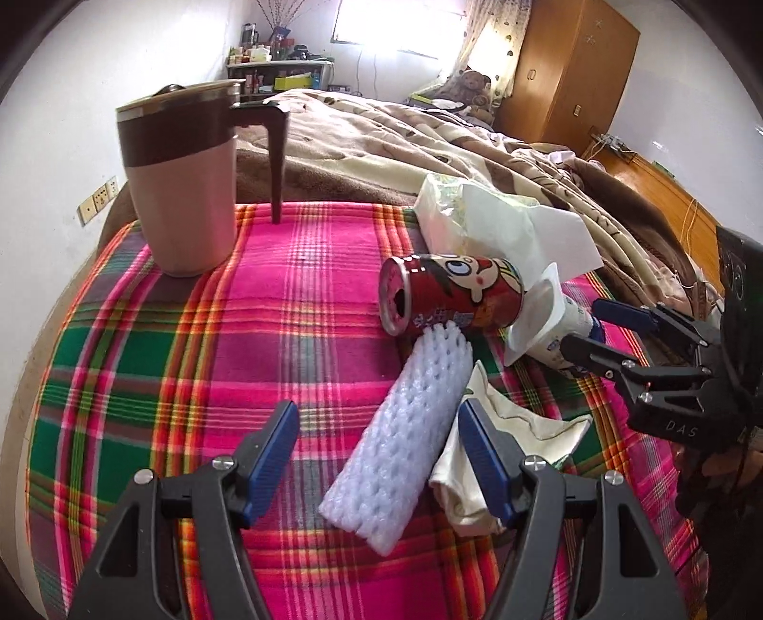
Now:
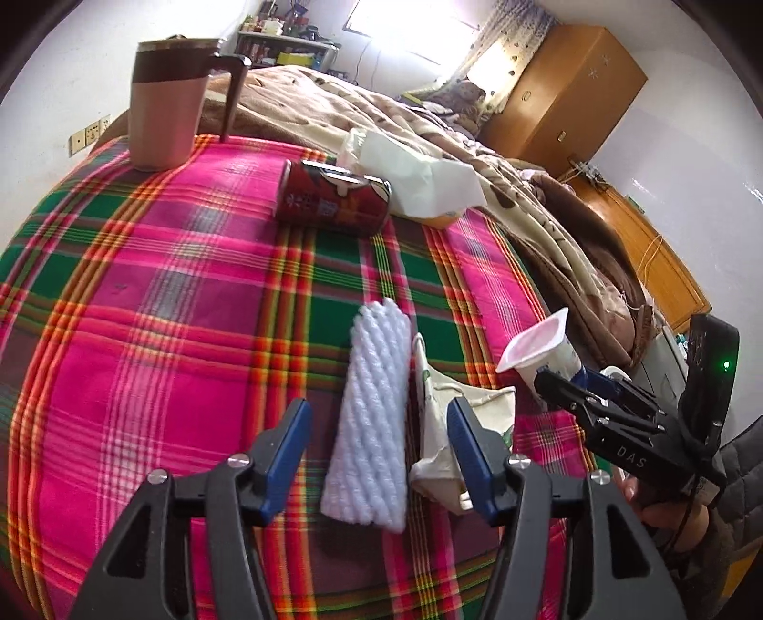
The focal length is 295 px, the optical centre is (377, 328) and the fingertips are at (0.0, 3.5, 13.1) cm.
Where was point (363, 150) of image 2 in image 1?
[467, 216]
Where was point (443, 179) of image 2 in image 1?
[544, 229]
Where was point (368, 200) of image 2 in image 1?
[504, 299]
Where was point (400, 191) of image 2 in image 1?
[514, 259]
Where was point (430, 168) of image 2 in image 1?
[529, 217]
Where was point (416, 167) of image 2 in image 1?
[519, 221]
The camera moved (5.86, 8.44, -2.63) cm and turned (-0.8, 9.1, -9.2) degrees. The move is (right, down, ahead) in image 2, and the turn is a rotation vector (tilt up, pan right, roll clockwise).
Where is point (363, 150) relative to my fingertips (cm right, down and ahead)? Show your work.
Match in image 1: (467, 216)
Lens distortion: too large to triangulate
Depth by eye: about 23.0 cm
Right of the camera: about -1.3 cm
Down from the camera: about -16.1 cm
From the fingertips = (right, down, depth) - fingertips = (-1.3, -16.1, 23.0) - (0.0, 3.5, 13.1) = (-1.3, -19.6, 9.9) cm
Between the fingers? no
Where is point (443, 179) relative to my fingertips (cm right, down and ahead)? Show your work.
Match in image 1: (544, 229)
Lens distortion: too large to triangulate
Depth by eye: about 25.8 cm
Right of the camera: about 6.5 cm
Down from the camera: about -14.8 cm
From the fingertips = (right, down, depth) - fingertips = (6.5, -14.8, 25.8) - (0.0, 3.5, 13.1) = (6.5, -18.3, 12.7) cm
Between the fingers? no
